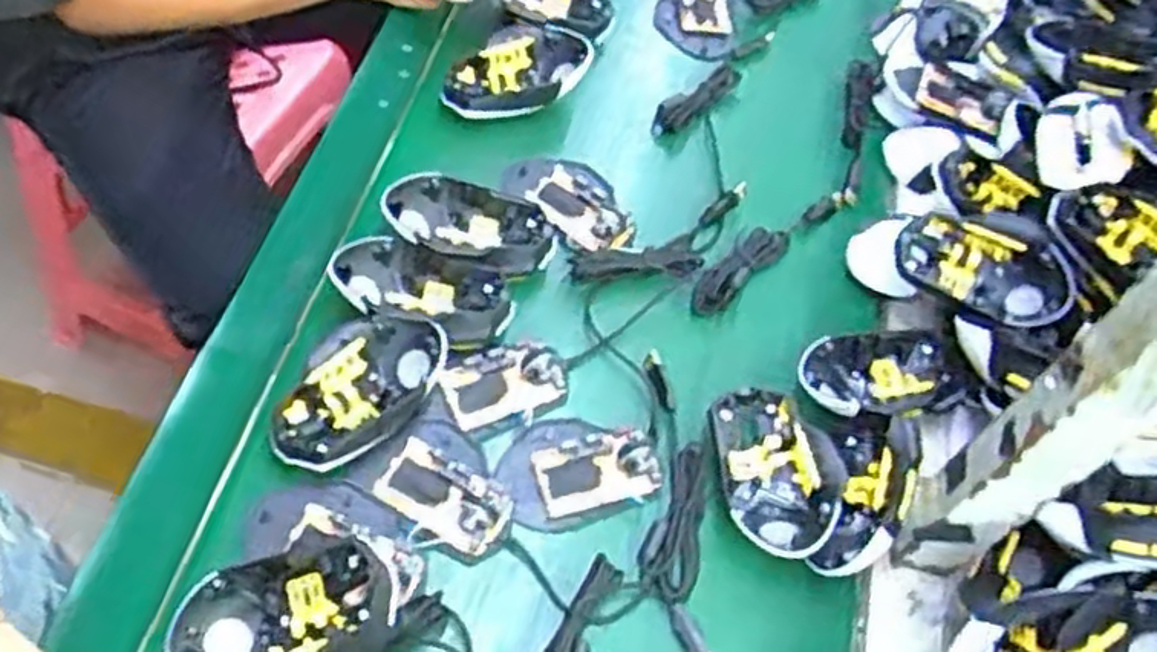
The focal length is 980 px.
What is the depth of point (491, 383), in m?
0.65
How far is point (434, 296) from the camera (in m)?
0.65
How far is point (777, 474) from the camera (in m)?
0.62
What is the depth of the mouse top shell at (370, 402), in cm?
63.1
